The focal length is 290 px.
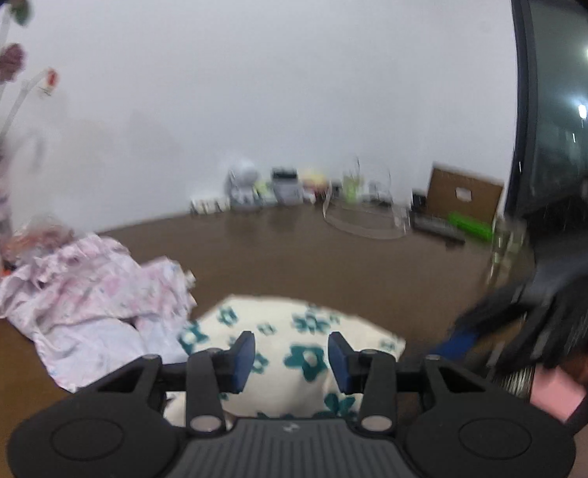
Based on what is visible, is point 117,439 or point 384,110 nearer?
point 117,439

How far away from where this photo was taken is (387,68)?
1.13m

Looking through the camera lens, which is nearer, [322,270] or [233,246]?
[322,270]

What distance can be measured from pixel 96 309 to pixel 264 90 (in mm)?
771

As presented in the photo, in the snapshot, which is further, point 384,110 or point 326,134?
point 384,110

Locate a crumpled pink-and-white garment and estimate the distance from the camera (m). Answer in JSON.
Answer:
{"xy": [92, 295], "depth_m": 0.258}

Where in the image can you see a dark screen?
(557, 124)

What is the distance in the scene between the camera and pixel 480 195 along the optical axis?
120.8 centimetres

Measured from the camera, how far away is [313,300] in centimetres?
37.1

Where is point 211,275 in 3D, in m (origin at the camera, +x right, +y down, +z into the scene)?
(-0.121, 0.052, 0.415)

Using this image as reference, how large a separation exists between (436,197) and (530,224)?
52.11 inches

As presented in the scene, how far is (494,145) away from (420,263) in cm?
129.0

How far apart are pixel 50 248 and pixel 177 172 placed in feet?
1.26

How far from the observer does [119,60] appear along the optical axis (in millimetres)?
499

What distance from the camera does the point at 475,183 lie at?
122.6cm

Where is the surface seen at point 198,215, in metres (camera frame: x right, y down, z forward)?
(-0.242, -0.062, 0.718)

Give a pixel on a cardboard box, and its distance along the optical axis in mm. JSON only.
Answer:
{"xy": [464, 198], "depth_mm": 1268}

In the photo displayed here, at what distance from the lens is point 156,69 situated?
574 mm

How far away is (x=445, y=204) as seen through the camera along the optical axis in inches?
52.69

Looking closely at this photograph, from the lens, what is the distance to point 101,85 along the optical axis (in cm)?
49.3
